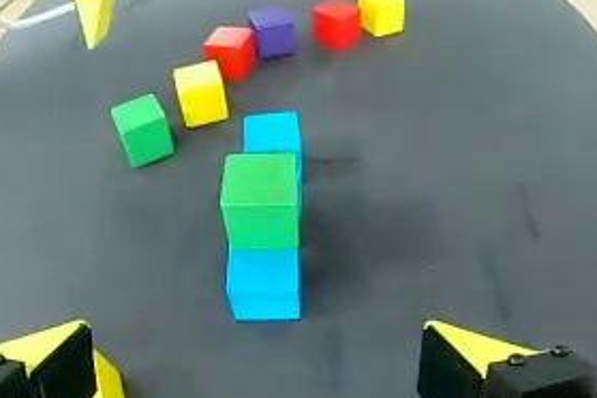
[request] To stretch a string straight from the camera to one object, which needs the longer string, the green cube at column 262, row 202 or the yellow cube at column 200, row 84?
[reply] the yellow cube
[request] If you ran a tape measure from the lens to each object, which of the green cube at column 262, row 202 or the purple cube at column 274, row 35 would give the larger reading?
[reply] the purple cube
